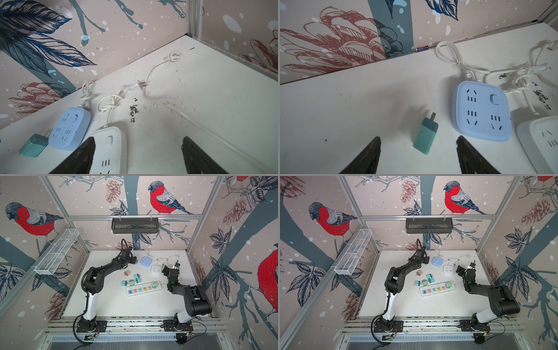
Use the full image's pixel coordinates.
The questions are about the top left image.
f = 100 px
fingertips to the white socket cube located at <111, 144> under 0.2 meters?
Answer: yes
